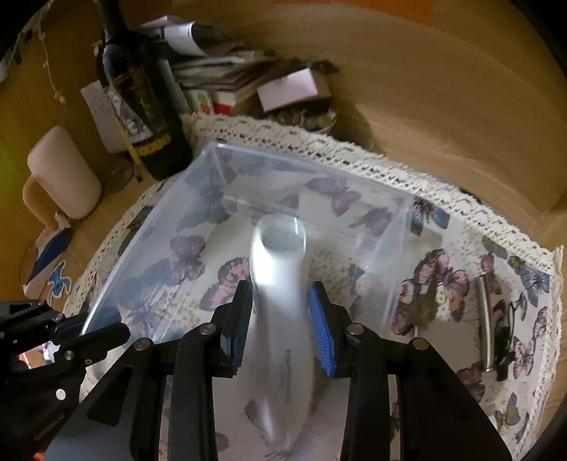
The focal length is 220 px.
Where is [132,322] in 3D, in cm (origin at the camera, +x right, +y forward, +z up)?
(-13.5, 15.8, -8.0)

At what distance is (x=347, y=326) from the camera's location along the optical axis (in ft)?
0.253

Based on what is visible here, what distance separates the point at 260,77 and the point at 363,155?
0.510 ft

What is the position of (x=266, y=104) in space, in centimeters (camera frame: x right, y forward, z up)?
(-1.4, 23.1, 15.8)

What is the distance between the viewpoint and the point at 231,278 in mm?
182

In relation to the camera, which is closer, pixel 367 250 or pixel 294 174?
pixel 294 174

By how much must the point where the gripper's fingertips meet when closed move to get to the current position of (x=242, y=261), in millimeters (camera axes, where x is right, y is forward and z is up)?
(-32, 60, 14)

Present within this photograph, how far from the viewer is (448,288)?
161 millimetres

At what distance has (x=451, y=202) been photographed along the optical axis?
0.650 ft

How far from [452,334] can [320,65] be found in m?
0.315

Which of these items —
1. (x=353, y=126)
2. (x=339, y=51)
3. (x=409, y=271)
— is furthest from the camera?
(x=353, y=126)

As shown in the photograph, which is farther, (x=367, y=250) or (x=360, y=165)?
(x=360, y=165)

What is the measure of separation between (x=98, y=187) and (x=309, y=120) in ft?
1.111

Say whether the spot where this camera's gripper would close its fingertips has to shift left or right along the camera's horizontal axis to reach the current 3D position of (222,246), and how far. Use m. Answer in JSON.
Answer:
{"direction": "left", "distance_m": 0.053}

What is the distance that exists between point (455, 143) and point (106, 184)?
552 mm

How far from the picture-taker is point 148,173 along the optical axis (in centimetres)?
29.0

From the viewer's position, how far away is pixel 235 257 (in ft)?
0.629

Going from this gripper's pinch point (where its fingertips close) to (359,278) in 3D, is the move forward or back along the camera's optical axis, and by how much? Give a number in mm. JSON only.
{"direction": "forward", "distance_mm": 47}

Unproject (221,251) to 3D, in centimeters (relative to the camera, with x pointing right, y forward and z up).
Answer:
(-5.2, 19.6, -1.5)

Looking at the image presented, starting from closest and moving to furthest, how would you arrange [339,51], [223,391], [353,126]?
[223,391], [339,51], [353,126]

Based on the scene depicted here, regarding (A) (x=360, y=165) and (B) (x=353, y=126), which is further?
(B) (x=353, y=126)

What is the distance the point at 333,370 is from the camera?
63 millimetres

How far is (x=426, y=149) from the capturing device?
24.1cm

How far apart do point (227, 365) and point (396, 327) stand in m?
0.148

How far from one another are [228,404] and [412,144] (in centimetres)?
36.6

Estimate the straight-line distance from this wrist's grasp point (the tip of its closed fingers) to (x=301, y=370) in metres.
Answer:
0.047

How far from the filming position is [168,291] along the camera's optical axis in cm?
17.7
